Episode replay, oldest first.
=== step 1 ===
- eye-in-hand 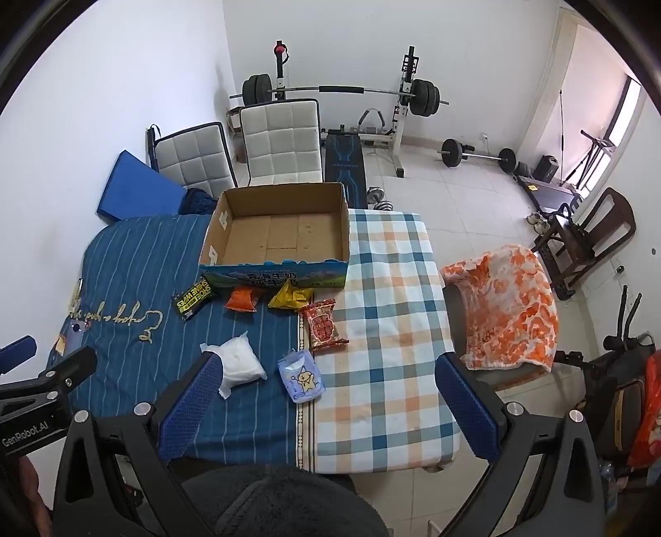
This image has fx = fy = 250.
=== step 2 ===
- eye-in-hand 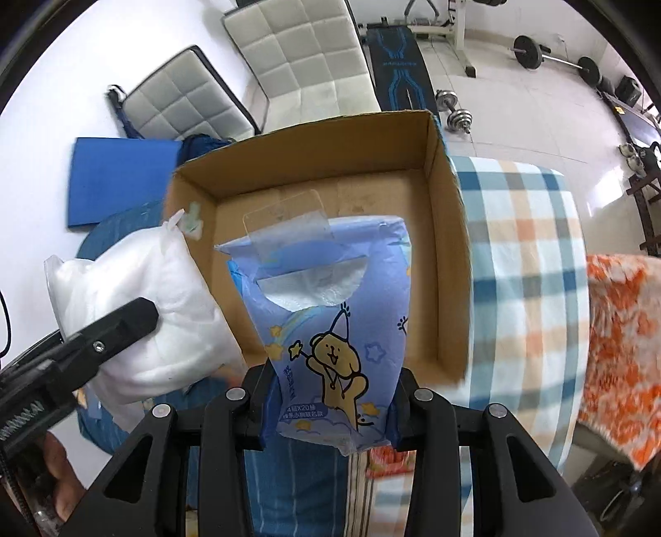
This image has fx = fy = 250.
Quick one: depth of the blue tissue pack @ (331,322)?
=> Approximately 76 mm
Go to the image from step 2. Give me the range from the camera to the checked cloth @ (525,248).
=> Approximately 244 mm
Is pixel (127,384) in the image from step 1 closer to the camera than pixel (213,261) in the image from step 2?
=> No
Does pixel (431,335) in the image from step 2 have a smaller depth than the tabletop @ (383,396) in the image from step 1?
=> Yes
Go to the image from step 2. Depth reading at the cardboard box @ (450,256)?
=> Approximately 207 mm
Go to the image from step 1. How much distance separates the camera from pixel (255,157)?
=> Approximately 1183 mm
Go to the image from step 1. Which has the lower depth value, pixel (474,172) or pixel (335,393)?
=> Pixel (335,393)
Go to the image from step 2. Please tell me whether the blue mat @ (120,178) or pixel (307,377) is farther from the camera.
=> The blue mat @ (120,178)
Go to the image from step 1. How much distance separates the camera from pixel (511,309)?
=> Approximately 548 mm
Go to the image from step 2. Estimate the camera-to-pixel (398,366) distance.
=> Approximately 75 mm
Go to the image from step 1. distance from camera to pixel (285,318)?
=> Approximately 558 mm
